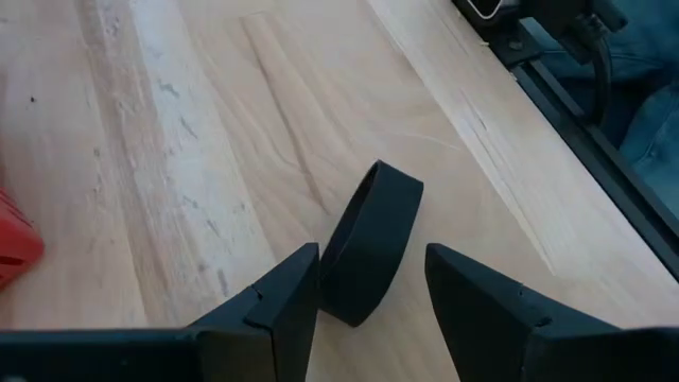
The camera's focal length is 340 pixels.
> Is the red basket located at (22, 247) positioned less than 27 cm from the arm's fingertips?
Yes.
